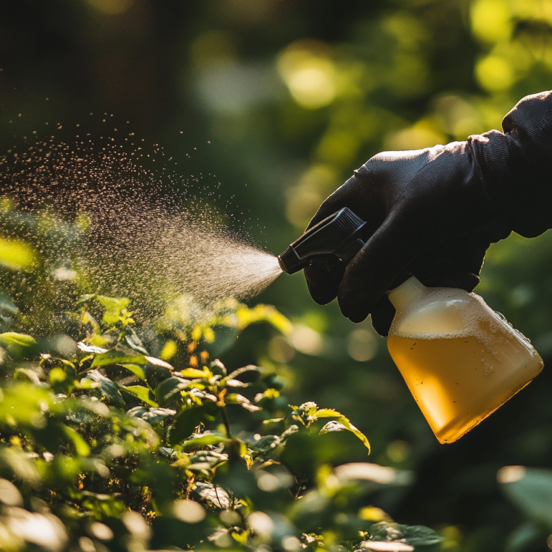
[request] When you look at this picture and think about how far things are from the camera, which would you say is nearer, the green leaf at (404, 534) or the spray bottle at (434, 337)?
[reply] The green leaf
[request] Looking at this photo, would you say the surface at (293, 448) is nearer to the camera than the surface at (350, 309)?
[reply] Yep
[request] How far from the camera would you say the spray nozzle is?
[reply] 614 millimeters
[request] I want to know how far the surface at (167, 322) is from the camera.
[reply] 609 millimeters
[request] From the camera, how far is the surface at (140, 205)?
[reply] 693 millimeters
